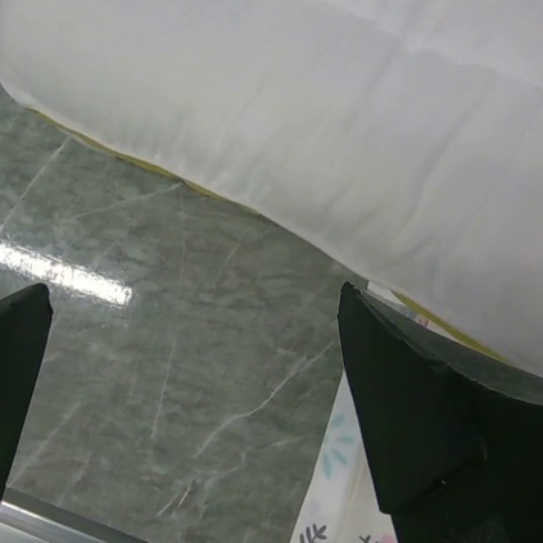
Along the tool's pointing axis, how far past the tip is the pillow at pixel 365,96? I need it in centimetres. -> 10.7
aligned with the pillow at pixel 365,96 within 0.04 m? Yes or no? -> no
